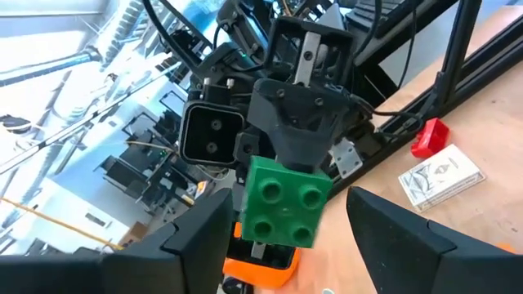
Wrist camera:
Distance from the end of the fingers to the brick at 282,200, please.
The gap is 1 cm.

